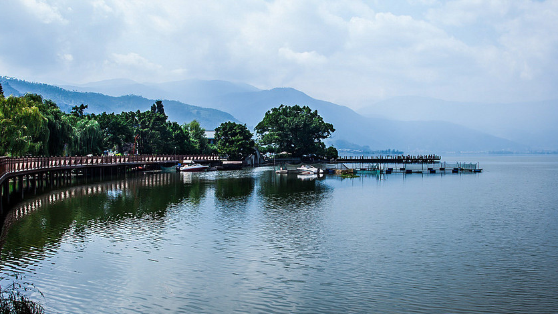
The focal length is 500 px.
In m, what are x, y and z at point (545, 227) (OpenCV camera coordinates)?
(13.00, 3.44, 24.44)

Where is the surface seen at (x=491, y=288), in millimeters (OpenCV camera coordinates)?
(5865, 3646, 13832)

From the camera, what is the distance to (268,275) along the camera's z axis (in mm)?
15338

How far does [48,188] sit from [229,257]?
31.0m

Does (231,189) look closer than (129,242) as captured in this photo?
No

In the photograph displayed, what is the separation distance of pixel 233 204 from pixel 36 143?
24854 millimetres

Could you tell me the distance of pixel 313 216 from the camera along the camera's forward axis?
28.8 meters

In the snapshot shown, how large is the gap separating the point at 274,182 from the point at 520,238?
1482 inches

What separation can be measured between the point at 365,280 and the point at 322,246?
5.19 meters

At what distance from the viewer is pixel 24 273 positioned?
592 inches

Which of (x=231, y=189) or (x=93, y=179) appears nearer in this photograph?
(x=231, y=189)

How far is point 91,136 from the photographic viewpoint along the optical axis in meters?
64.7

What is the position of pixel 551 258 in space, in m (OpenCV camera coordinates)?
(9.51, 3.56, 17.48)

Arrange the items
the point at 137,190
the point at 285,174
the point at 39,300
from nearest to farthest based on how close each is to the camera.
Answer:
the point at 39,300 < the point at 137,190 < the point at 285,174

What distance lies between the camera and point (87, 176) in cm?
6084

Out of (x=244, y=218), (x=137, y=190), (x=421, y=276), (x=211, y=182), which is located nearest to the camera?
(x=421, y=276)

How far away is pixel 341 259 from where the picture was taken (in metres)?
17.6

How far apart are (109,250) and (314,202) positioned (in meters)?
20.1

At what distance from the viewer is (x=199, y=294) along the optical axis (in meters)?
13.3

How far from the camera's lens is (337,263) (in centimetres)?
1699

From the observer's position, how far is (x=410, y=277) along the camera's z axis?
1508 cm

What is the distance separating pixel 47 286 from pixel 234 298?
5240 millimetres

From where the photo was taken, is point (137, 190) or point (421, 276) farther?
point (137, 190)
